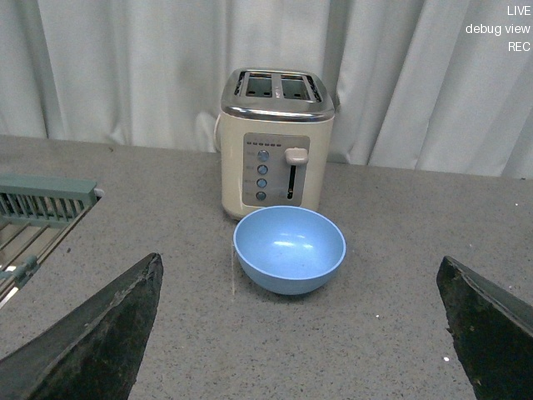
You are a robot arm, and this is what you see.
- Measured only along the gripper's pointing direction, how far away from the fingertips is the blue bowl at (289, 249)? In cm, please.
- 29 centimetres.
